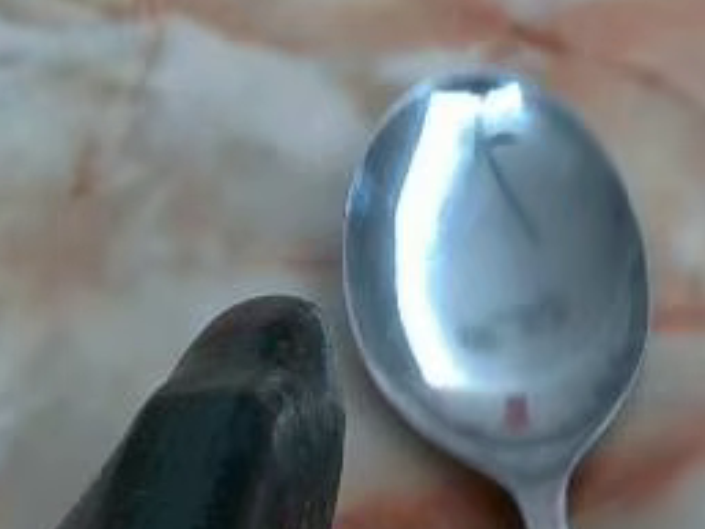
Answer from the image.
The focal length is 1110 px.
measured depth of pixel (198, 157)	18.7 cm
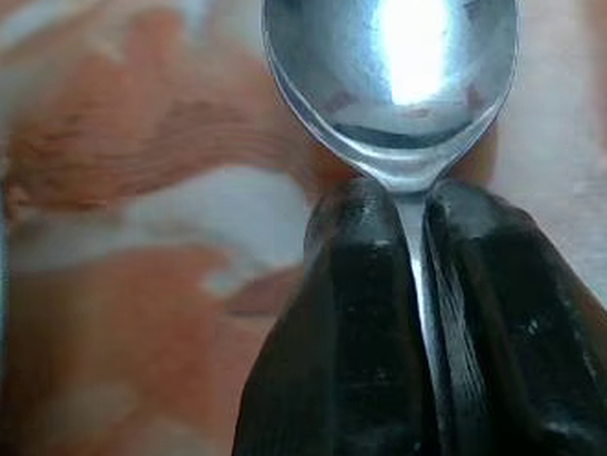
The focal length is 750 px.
measured depth of pixel (203, 166)	13.9 cm
